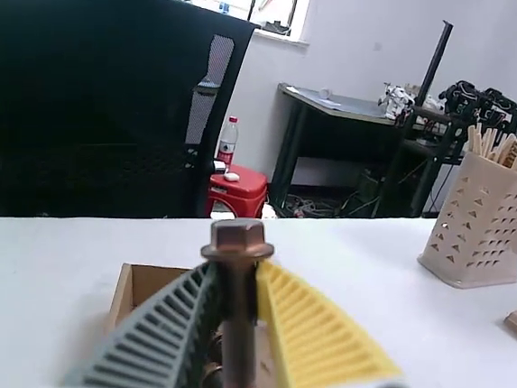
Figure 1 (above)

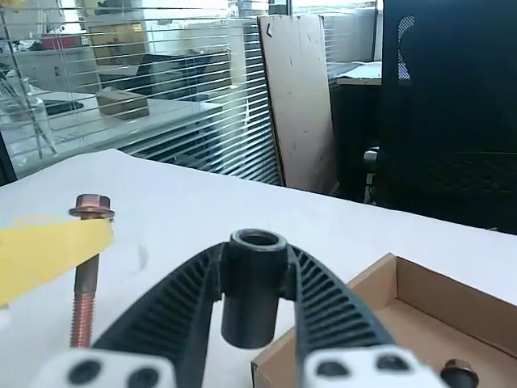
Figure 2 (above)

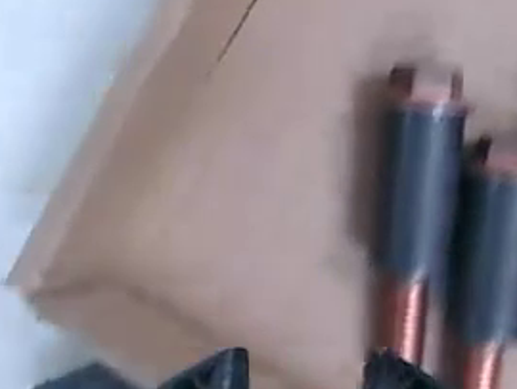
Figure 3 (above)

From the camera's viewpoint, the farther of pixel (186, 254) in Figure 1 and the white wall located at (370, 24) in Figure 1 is the white wall located at (370, 24) in Figure 1.
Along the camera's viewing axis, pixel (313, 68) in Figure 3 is 0.20 m out.
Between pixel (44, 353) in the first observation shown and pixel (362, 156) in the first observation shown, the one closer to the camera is pixel (44, 353) in the first observation shown.
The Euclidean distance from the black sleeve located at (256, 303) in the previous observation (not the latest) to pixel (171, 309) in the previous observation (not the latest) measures 0.04 m.
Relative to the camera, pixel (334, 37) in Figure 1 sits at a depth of 2.49 m.
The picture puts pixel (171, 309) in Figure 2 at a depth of 0.09 m.
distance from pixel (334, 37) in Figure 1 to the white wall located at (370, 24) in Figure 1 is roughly 0.25 m
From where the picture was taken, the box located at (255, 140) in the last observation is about 0.21 m away.
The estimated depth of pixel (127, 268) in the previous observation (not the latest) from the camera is 0.39 m.
